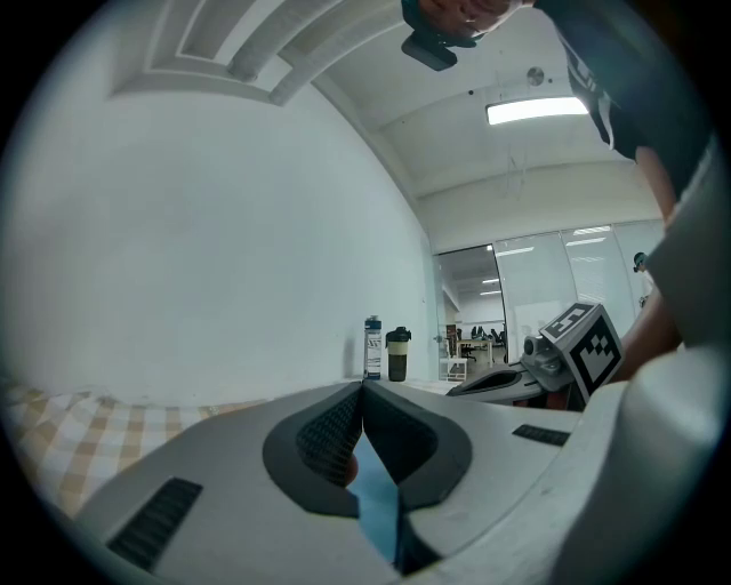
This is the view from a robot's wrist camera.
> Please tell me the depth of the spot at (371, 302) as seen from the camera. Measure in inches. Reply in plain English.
Its depth is about 36.1 inches.
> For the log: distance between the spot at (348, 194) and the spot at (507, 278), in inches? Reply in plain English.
Roughly 102.0 inches in a straight line.
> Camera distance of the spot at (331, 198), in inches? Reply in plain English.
Around 29.9 inches.
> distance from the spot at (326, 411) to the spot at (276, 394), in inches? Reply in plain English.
19.0 inches or so.
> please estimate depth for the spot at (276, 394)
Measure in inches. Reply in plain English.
Looks like 16.4 inches.
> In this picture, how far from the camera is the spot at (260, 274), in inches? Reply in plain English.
Depth: 17.4 inches.
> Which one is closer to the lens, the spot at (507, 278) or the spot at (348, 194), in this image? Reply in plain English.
The spot at (348, 194) is nearer.
